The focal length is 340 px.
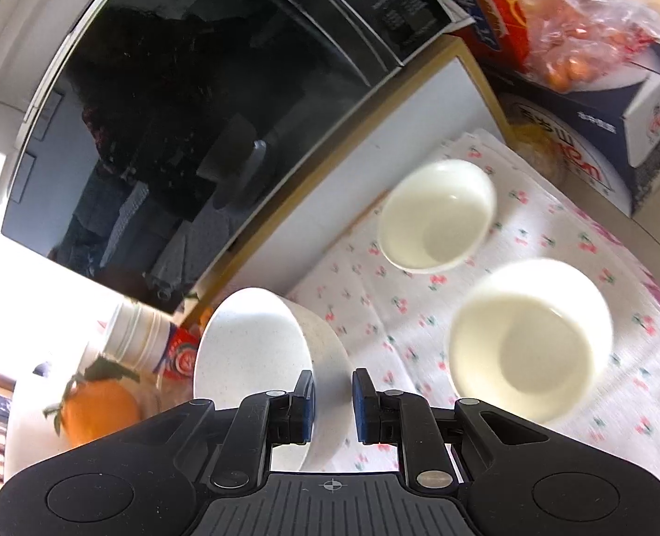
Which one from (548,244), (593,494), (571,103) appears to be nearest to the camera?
(593,494)

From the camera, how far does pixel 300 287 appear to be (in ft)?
1.442

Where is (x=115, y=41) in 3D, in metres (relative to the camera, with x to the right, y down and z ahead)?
(-0.168, -0.183, 0.191)

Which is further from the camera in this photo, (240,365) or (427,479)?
(240,365)

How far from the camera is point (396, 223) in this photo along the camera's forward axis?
0.329 m

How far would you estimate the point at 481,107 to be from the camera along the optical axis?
1.236 feet

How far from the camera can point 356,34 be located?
0.247 meters

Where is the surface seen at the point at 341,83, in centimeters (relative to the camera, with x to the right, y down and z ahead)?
(1.0, -16.5, 28.0)

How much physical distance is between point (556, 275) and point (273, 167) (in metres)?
0.256

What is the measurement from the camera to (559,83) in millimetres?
360

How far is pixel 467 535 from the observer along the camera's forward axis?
0.124 feet

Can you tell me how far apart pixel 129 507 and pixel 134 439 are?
0.025 meters

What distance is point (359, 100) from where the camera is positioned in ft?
0.963

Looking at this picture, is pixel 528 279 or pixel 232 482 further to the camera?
pixel 528 279

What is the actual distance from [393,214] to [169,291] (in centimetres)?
25.5

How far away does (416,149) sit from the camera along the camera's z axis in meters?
0.393

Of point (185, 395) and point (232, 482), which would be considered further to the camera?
point (185, 395)

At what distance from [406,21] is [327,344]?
28.4cm

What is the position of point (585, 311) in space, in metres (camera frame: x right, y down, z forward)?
(0.179, 0.027, 0.195)

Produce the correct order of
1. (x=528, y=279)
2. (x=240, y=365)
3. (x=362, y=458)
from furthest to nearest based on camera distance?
(x=362, y=458) → (x=528, y=279) → (x=240, y=365)

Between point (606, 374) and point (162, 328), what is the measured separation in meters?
0.469

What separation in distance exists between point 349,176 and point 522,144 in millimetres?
350

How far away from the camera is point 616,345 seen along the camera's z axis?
6.87 inches
